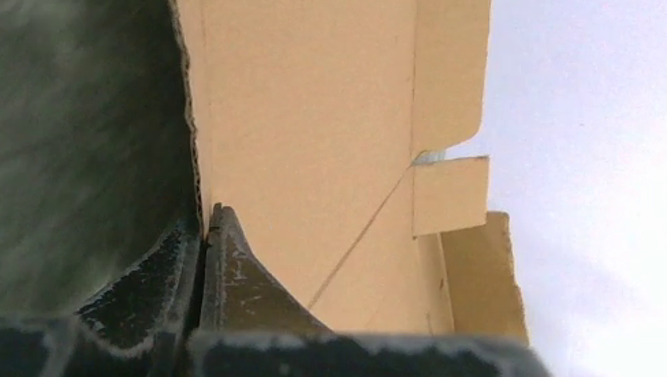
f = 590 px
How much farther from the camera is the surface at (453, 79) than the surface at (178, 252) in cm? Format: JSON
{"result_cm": 31.1}
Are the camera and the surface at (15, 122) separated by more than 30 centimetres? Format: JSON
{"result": false}
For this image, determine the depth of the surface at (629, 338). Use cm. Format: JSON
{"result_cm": 57.2}
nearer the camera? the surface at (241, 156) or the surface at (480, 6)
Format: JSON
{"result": "surface at (241, 156)"}
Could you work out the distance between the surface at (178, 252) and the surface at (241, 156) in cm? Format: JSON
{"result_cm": 10.0}
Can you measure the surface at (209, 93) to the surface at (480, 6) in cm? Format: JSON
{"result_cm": 28.4}
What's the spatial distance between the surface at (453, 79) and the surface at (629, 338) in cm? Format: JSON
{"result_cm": 31.0}
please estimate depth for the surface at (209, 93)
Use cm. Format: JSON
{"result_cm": 17.9}
